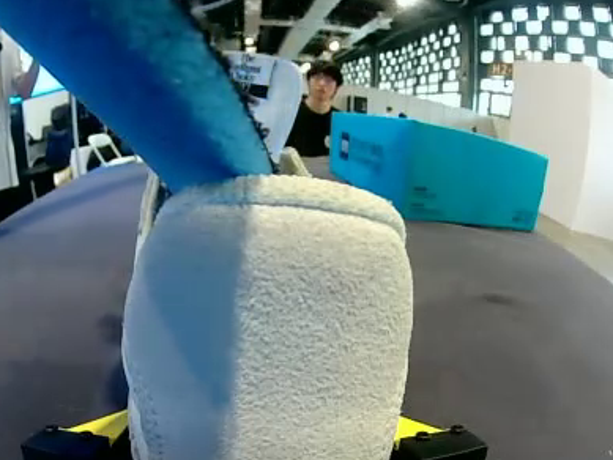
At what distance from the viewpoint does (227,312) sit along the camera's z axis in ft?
0.17

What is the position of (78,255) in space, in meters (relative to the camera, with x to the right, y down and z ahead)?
(-0.232, 0.018, 0.282)

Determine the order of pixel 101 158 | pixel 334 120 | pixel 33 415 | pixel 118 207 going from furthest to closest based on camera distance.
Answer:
pixel 101 158 → pixel 334 120 → pixel 118 207 → pixel 33 415

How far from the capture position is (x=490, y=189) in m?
0.46

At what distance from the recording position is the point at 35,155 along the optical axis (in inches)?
96.69

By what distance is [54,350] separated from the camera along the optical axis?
6.03 inches

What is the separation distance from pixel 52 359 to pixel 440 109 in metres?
6.42

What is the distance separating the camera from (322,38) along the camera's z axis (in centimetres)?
687.2

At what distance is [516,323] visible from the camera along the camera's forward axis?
0.752 feet

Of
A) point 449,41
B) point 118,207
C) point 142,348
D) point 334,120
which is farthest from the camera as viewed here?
point 449,41

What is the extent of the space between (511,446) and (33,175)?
3047 mm

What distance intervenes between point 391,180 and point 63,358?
1.460 ft

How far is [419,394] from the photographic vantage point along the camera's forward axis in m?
0.16

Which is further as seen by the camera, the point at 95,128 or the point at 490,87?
the point at 490,87

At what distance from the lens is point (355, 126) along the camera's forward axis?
23.41 inches

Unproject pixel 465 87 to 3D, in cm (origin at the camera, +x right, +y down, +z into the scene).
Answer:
(314.5, -287.3, 554.9)

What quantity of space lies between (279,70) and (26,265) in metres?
0.31

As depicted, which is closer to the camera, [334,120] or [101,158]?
[334,120]

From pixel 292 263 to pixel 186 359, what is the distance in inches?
0.98

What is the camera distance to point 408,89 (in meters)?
6.50

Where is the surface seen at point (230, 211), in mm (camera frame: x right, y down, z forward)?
(-13, -3, 56)

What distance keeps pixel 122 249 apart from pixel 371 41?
26.443ft

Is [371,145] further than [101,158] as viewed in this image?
No
